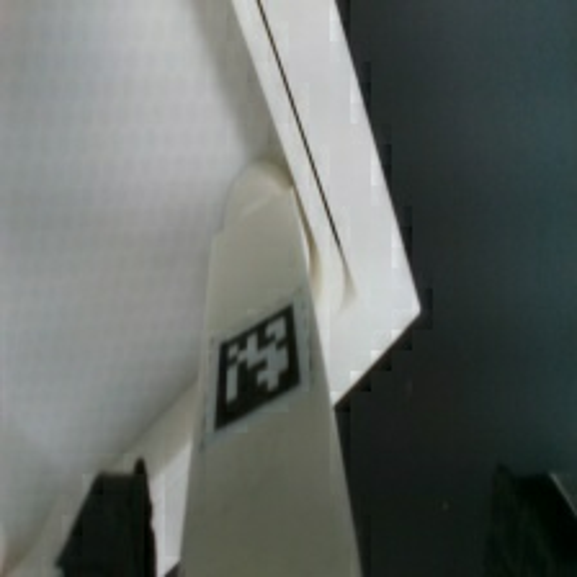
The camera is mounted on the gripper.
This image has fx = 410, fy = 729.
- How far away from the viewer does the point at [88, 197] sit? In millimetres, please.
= 161
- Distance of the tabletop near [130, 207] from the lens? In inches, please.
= 6.5
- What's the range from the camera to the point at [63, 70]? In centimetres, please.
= 14.8
